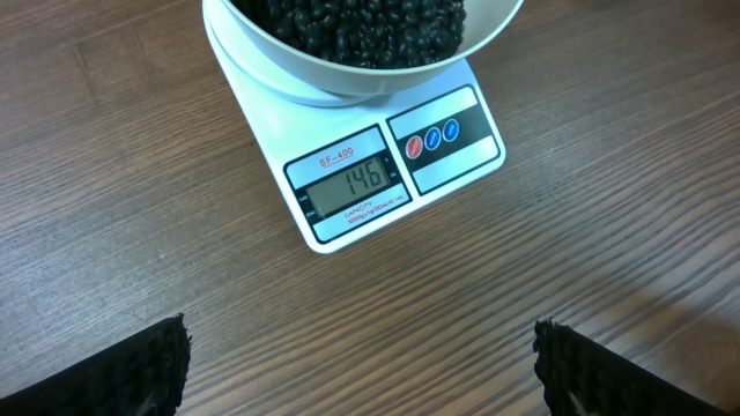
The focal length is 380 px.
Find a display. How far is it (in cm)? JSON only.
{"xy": [361, 179], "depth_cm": 24.1}
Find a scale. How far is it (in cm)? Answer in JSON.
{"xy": [371, 155], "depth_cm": 24.2}
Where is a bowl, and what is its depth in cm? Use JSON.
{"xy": [332, 76], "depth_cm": 17.4}
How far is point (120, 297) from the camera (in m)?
0.23
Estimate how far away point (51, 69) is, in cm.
23.5
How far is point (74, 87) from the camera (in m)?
0.24
